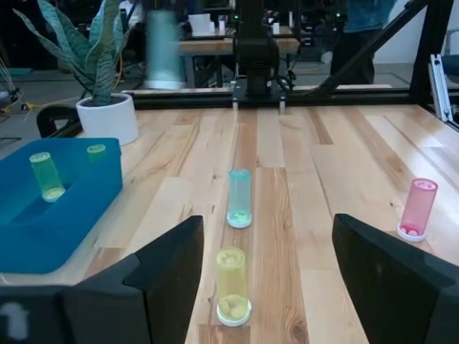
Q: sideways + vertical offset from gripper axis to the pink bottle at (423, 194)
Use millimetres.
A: right: 164; down: 64
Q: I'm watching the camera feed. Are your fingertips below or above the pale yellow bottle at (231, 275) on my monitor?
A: above
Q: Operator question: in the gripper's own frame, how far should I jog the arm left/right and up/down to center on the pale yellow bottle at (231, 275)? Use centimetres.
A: left: 1.9; down: 8.7
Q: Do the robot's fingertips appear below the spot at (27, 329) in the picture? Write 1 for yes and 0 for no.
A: 0
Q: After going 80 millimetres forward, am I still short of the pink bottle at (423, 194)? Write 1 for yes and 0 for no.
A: 1
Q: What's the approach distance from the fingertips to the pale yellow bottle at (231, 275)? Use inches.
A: 3.4
